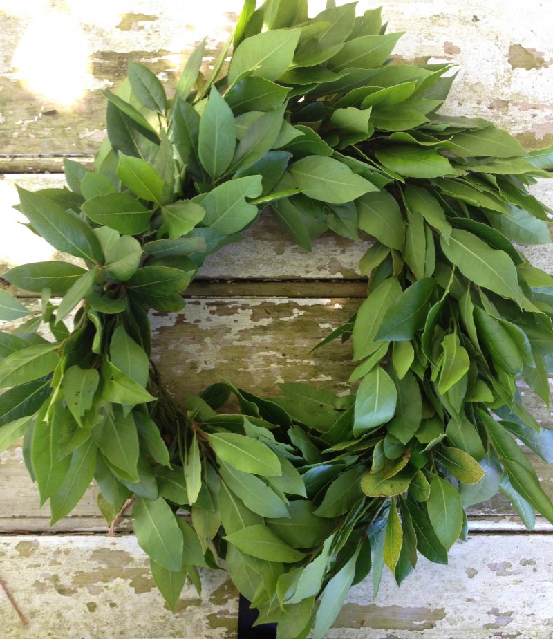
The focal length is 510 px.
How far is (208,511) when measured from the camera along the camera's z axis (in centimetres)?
67

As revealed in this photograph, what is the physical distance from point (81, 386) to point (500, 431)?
51 centimetres

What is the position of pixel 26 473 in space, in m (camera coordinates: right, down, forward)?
(-0.38, 0.23, 0.77)

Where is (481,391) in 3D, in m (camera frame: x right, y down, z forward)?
(0.26, 0.09, 0.65)

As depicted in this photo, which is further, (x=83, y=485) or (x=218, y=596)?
(x=218, y=596)

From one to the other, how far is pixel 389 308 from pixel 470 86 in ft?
1.35

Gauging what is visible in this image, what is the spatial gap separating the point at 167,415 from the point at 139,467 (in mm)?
90

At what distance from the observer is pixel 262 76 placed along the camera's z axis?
0.63m

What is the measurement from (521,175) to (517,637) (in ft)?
2.33

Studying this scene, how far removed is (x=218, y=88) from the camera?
27.6 inches

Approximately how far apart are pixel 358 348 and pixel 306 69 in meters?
0.37

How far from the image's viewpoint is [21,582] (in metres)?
0.77

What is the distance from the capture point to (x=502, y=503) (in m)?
0.80

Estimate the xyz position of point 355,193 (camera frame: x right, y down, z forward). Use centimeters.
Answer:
(10, -15, 63)

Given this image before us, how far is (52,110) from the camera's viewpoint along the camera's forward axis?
30.9 inches

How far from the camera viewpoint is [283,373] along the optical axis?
776 millimetres

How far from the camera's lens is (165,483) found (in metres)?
0.67

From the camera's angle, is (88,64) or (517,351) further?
(88,64)

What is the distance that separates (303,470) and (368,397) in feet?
0.41

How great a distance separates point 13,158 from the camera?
79cm

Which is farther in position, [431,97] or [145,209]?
[431,97]
